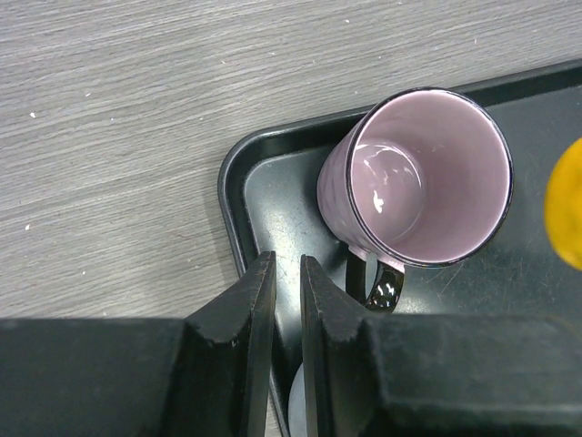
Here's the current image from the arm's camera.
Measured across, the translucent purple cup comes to 10.8 centimeters.
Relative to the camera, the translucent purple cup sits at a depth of 24.5 centimeters.
